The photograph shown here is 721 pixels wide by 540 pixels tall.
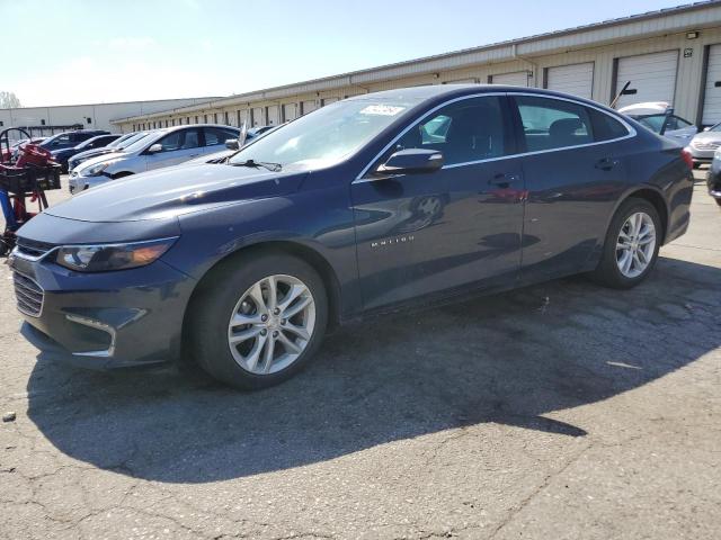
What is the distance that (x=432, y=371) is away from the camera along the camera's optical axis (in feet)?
11.3

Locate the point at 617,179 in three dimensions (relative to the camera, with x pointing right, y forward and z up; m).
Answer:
(2.00, 4.55, 0.71)

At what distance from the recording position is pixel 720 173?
761 cm

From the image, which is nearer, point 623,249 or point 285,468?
point 285,468

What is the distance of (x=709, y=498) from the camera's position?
226 centimetres

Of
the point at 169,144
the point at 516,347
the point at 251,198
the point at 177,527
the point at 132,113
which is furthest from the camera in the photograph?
the point at 132,113

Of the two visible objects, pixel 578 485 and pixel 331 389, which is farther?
pixel 331 389

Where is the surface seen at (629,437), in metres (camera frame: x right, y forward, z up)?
(1.24, 2.71, -0.77)

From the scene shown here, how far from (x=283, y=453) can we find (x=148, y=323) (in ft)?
3.00

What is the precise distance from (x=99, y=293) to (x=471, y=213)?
223cm

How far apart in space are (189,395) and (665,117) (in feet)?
46.4

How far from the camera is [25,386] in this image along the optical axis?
3.35 m

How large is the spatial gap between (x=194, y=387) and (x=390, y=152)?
177 centimetres

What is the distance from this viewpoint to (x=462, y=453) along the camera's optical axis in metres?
2.59

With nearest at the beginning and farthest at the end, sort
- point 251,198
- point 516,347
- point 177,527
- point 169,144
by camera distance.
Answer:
point 177,527 < point 251,198 < point 516,347 < point 169,144

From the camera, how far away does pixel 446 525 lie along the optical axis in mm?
2127

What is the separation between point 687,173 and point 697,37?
13.9 m

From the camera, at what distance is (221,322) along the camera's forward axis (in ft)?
9.77

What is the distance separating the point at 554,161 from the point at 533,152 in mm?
210

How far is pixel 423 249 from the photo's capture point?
3578 mm

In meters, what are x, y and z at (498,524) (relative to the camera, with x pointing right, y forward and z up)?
(0.50, 2.13, -0.93)

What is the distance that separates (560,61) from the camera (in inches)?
777

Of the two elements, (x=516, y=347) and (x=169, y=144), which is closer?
(x=516, y=347)
